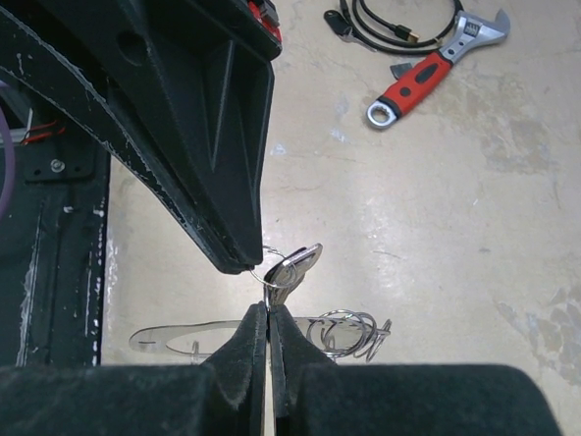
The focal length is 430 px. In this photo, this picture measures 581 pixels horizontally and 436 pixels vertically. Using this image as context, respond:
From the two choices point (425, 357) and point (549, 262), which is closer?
point (425, 357)

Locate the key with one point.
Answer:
(289,270)

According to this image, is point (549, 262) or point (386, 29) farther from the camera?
point (386, 29)

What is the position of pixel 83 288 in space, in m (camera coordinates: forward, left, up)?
(0.386, 0.192, -0.065)

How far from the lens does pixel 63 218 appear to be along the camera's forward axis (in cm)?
41.3

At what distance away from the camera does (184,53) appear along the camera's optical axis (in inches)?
5.80

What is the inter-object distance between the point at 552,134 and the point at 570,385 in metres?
0.28

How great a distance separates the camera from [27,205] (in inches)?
16.31

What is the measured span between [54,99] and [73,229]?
31.7 cm

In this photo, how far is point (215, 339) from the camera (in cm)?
37.6

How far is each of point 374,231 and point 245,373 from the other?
1.185 feet

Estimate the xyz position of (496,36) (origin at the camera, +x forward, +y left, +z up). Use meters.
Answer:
(0.541, -0.256, 0.226)

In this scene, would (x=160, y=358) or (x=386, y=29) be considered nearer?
(x=160, y=358)

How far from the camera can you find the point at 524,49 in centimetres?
55.2

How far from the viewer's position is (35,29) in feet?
0.38

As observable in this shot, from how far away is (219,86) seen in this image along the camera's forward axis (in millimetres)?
150

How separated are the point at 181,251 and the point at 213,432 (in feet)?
1.25

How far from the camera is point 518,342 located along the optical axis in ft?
1.28
